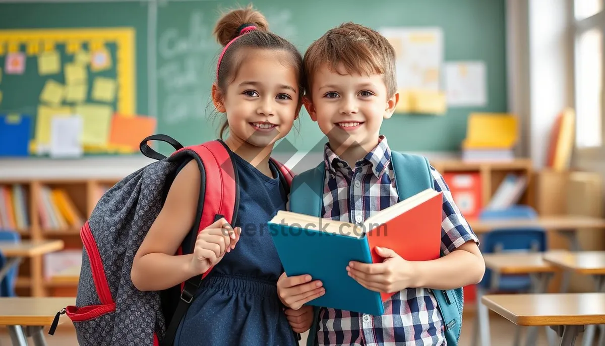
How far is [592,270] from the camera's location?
2.21 m

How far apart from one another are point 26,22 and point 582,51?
4.58m

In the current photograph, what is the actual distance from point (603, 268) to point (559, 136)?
2263mm

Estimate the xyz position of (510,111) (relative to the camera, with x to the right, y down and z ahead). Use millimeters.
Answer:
(1802, -534, 4824)

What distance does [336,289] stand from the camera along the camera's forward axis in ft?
3.68

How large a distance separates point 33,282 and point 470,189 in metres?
3.57

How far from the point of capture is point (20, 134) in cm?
473

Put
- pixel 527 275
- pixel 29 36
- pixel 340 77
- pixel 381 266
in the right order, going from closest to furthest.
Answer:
pixel 381 266, pixel 340 77, pixel 527 275, pixel 29 36

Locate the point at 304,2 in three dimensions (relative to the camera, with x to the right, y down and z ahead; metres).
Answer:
(0.02, -1.46, 4.80)

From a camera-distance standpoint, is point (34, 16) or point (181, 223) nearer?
point (181, 223)

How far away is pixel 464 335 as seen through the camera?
3805 millimetres

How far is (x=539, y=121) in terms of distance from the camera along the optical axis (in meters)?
4.57

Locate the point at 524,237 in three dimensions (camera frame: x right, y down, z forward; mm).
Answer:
(1307, 382, 3291)

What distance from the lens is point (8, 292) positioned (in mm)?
3027

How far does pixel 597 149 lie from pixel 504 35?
134 cm

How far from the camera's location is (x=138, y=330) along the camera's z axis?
3.80 feet

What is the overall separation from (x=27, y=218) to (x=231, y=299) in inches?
157

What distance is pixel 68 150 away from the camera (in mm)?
4738

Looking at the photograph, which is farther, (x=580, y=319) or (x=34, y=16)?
(x=34, y=16)

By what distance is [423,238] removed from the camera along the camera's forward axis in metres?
1.14

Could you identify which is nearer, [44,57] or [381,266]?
[381,266]

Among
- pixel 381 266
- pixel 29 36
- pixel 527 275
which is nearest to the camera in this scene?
pixel 381 266

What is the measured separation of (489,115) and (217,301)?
160 inches
